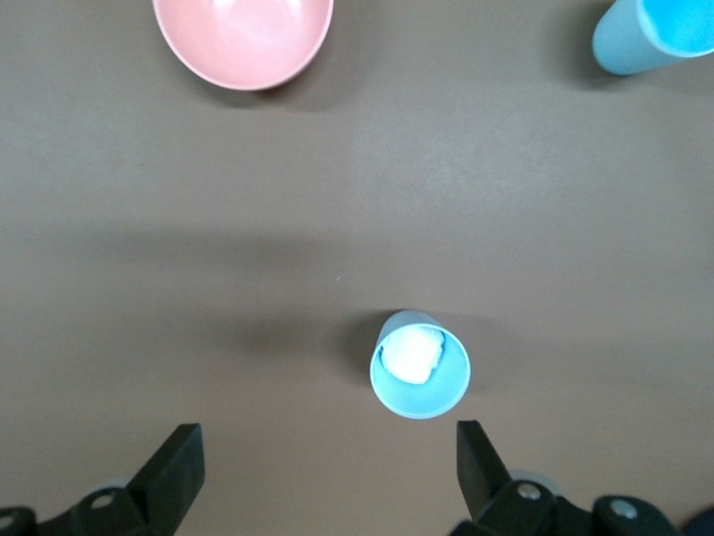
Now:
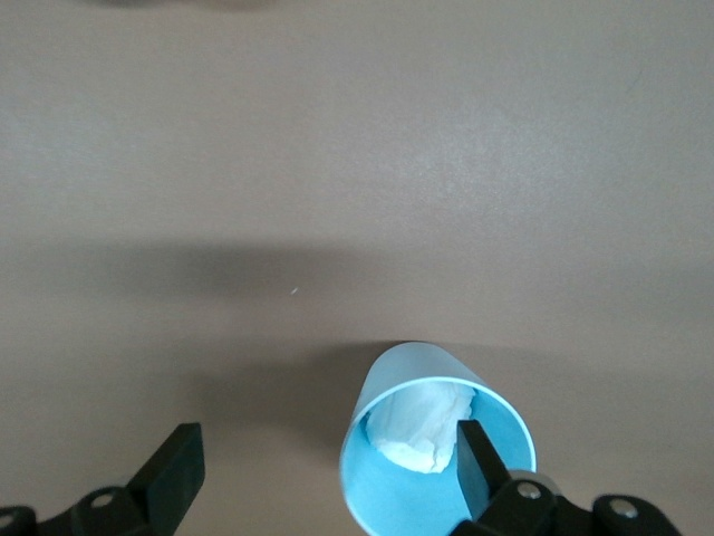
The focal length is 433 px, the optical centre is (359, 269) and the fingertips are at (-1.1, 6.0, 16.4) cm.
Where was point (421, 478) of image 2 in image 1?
[413, 386]
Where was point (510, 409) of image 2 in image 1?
[464, 352]
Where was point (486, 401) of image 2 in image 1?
[455, 343]
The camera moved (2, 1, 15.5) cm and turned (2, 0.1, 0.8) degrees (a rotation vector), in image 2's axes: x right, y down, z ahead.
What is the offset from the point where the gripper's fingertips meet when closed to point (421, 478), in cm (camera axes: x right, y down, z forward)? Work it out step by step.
Same point in image 1: (413, 386)
Lens distortion: small
Without the rotation = (413, 386) rotated by (-2, -0.1, -0.8) degrees = (415, 402)
Disparity in y = 402 - 478 = -76 px
Pixels from centre = 402 - 269 = 133 px
Depth = (focal length · move down - pixels from centre · move ahead) / disparity = (433 · 1 - 133 · 15.5) / (-76) = (433 - 2061.5) / (-76) = -1628.5 / (-76) = 21.4 cm
Right of the camera = (x - centre x) · depth / focal length = (421 - 359) · 21.4 / 433 = 3.1 cm
Down from the camera = (y - centre y) · depth / focal length = (478 - 269) · 21.4 / 433 = 10.3 cm
From the fingertips = (right, down, depth) - fingertips = (3.1, 10.3, 21.4) - (-1.1, 6.0, 16.4) = (4.2, 4.3, 5.0) cm
Between the fingers? no
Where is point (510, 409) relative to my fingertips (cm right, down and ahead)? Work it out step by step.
Same point in image 1: (464, 352)
Lens distortion: small
Without the rotation = (464, 352) rotated by (-2, -0.1, -0.8) degrees = (465, 366)
Disparity in x = 465 - 510 = -45 px
Pixels from centre = 465 - 359 = 106 px
Depth = (focal length · move right - pixels from centre · move ahead) / disparity = (433 · 2 - 106 · 15.5) / (-45) = (866 - 1643) / (-45) = -777 / (-45) = 17.3 cm
Right of the camera = (x - centre x) · depth / focal length = (510 - 359) · 17.3 / 433 = 6.0 cm
Down from the camera = (y - centre y) · depth / focal length = (409 - 269) · 17.3 / 433 = 5.6 cm
From the fingertips = (right, down, depth) - fingertips = (6.0, 5.6, 17.3) - (-1.1, 6.0, 16.4) = (7.1, -0.4, 0.9) cm
Between the fingers? no
